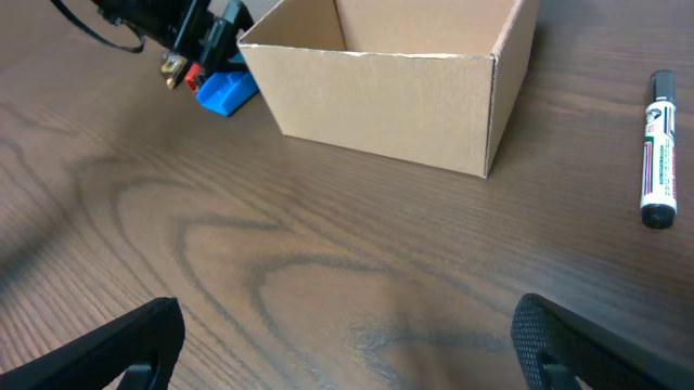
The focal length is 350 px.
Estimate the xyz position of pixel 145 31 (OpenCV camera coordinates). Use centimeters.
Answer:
(-18.0, -14.7, 31.7)

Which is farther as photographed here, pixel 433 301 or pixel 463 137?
pixel 463 137

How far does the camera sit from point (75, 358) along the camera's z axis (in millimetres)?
62

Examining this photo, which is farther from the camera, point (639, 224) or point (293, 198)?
point (293, 198)

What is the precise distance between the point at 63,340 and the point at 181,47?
254 mm

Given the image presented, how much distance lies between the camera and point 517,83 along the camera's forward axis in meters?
0.283

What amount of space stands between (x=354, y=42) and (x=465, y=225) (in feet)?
0.720

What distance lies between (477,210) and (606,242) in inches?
2.95

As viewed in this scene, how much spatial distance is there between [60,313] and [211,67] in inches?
9.54

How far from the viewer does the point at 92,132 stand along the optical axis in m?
0.446

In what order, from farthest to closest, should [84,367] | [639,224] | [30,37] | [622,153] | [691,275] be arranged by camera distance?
[30,37] > [622,153] > [639,224] > [691,275] > [84,367]

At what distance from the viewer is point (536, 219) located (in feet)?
0.746

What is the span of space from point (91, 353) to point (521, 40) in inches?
10.78

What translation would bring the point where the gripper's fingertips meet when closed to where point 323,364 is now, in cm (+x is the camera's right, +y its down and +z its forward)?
(-1.2, 6.5, 11.0)

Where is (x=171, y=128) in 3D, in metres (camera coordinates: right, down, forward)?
(-0.199, -0.076, 0.406)

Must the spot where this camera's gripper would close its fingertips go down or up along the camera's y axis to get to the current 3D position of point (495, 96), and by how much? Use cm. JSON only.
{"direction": "up", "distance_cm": 9.0}

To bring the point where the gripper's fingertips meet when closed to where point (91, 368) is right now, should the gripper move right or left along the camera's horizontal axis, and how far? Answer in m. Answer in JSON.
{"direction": "left", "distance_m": 0.046}

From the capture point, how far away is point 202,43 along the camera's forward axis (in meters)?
0.329

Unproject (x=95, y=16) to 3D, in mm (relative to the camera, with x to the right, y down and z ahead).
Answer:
(-542, -387, 761)

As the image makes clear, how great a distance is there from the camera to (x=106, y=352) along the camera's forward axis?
2.67 inches

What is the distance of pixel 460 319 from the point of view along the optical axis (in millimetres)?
202

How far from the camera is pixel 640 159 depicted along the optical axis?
0.235m

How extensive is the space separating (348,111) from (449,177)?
0.091 metres

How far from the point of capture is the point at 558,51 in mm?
323

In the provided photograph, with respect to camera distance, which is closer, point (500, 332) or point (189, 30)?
point (500, 332)

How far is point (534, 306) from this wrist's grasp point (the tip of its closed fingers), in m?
0.048

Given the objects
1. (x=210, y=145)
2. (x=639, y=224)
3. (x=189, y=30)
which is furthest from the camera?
(x=210, y=145)
